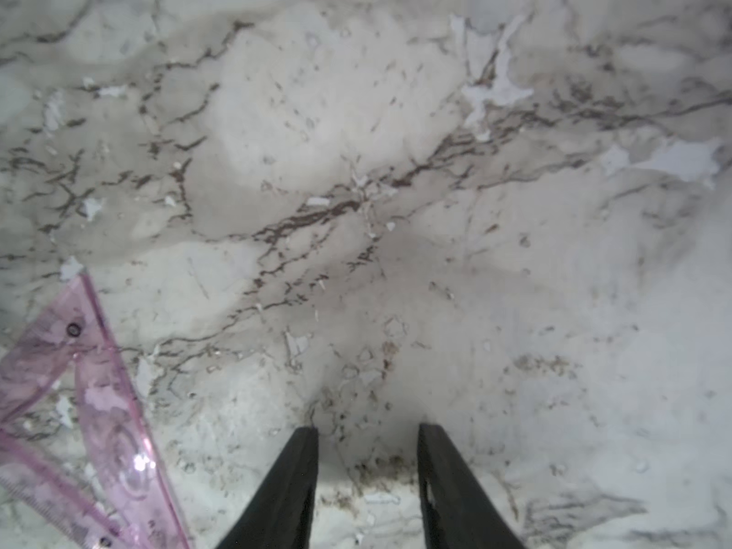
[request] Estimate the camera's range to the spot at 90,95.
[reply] 8 cm.
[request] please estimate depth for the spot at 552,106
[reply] 8 cm.
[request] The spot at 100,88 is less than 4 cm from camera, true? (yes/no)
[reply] No.
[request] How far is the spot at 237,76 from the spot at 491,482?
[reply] 14 cm.
